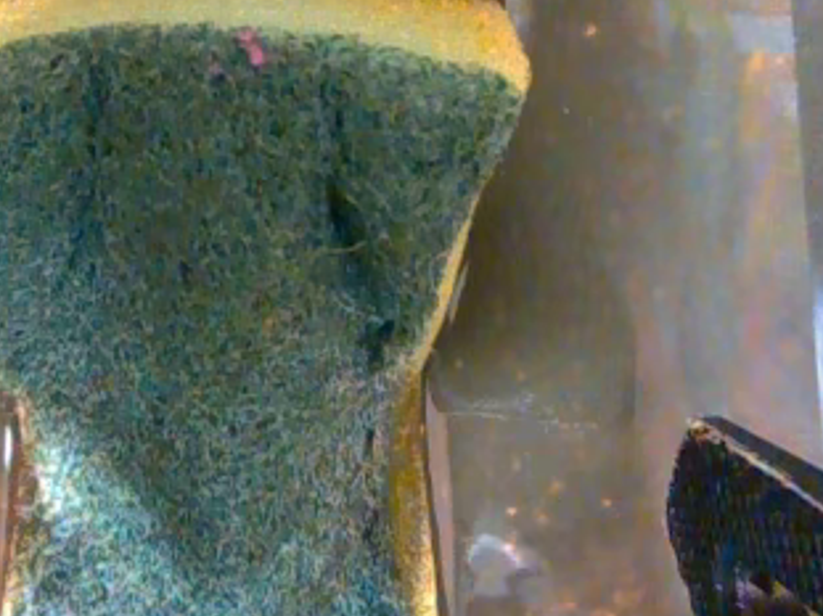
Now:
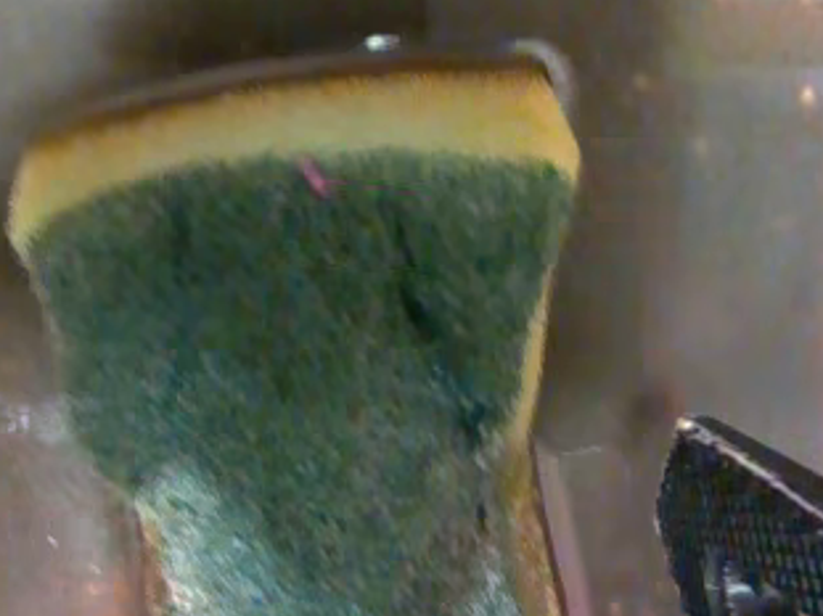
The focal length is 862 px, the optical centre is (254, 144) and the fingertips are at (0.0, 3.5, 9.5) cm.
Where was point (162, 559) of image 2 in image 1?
[37, 457]
